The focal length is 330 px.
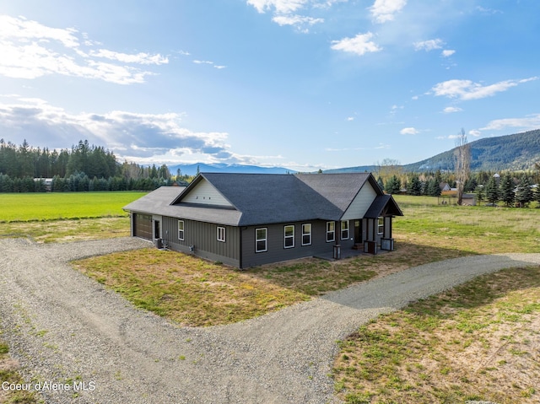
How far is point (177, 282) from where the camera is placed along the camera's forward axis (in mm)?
15602

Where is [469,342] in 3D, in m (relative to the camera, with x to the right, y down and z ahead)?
(5.76, 4.06, 9.57)

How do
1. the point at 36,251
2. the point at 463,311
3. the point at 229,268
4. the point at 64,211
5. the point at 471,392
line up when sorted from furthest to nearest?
the point at 64,211 > the point at 36,251 > the point at 229,268 > the point at 463,311 > the point at 471,392

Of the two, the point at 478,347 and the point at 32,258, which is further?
the point at 32,258

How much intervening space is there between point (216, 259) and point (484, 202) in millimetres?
71862

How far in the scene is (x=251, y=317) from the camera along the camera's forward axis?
37.3 feet

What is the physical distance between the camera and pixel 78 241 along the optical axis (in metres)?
26.2

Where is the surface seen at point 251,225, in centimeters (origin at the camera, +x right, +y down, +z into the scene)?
(-98, 128, 1791)

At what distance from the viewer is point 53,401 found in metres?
6.90

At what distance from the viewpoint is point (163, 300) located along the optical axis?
13.0 metres

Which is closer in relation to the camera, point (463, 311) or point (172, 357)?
point (172, 357)

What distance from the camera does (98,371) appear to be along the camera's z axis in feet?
26.2

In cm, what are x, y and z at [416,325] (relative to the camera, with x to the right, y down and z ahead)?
(473, 401, 1073)

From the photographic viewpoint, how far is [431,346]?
9367mm

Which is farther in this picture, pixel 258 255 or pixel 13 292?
pixel 258 255

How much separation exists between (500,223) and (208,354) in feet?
130

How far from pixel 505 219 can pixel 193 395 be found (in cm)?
4494

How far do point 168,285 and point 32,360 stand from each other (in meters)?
6.70

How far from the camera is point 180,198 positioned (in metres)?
24.0

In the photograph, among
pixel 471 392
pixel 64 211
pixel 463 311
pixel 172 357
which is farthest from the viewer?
pixel 64 211

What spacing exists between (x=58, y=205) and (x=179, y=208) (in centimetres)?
4303

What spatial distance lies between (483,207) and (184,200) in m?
54.0

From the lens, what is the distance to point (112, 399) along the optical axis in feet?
22.8
